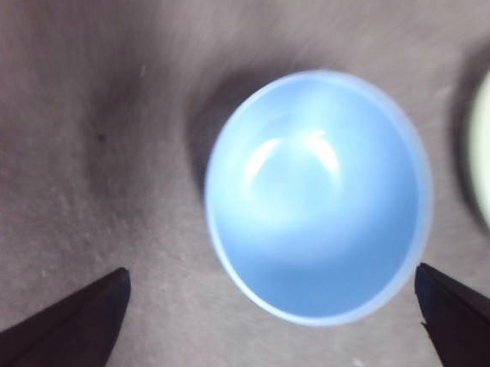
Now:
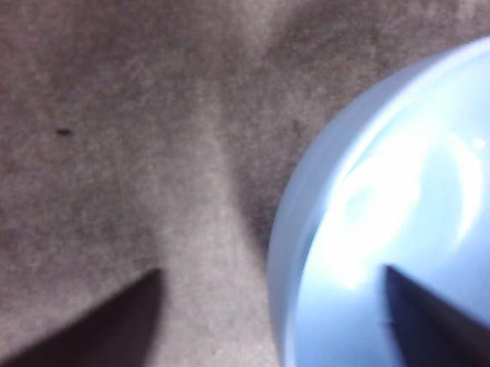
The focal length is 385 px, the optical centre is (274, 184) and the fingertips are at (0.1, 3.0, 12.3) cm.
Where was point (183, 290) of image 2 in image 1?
[164, 232]
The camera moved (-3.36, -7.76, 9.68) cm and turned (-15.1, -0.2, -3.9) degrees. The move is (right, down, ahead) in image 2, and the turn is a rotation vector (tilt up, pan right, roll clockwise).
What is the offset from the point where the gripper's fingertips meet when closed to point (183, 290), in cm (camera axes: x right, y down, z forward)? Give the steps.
Match in image 1: (164, 232)
Lens distortion: small
With the camera's turn undone = (164, 232) rotated by (15.1, 0.2, 3.9) degrees = (165, 122)
Disparity in y = 122 − 290 = -168 px
Pixels from centre = 122 − 184 = -62 px
Depth = (focal length × move down − pixels from centre × move ahead) ÷ disparity = (385 × (-7.76) − (-62) × 9.68) ÷ (-168) = (-2987.6 − (-600.16)) ÷ (-168) = -2387.44 ÷ (-168) = 14.2 cm
Right of the camera = (x − centre x) × depth ÷ focal length = (183 − 274) × 14.2 ÷ 385 = -3.4 cm
Down from the camera = (y − centre y) × depth ÷ focal length = (290 − 184) × 14.2 ÷ 385 = 3.9 cm
Offset = (right, down, depth) − fingertips = (-3.4, 3.9, 14.2) − (0.1, 3.0, 12.3) = (-3.5, 0.9, 1.9) cm
If I closed now, would that point be between the fingertips? maybe
